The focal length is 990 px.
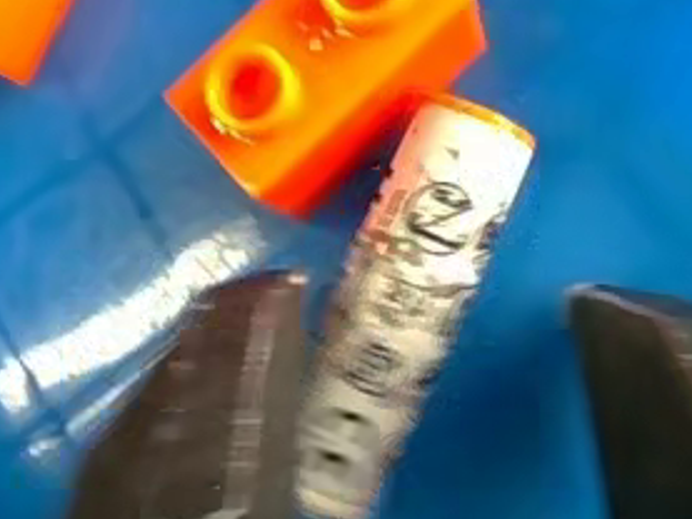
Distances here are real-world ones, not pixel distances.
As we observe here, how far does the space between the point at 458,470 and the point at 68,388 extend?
0.050 m

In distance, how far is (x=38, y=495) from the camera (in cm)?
12.5

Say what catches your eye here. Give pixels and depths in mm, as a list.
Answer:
- small silver-grey cylindrical battery [405,310]: 106 mm
- two-stud orange brick [321,48]: 103 mm

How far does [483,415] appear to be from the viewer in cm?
11.4

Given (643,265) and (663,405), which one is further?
(643,265)

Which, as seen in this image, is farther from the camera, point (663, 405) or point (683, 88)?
point (683, 88)

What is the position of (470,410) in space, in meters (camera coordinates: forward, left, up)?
(0.115, -0.015, -0.018)

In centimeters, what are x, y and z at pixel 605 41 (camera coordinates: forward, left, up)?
(11.6, -3.1, 2.6)

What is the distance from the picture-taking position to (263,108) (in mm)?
103

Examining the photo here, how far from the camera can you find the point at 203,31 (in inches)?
4.98

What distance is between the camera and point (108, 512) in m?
0.071

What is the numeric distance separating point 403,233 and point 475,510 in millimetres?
34

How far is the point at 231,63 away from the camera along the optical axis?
0.334ft

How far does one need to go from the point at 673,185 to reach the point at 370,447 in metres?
0.046

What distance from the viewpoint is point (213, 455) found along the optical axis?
7.5 cm

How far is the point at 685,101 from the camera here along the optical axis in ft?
0.371

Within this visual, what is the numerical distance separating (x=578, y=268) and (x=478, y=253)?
1.5cm
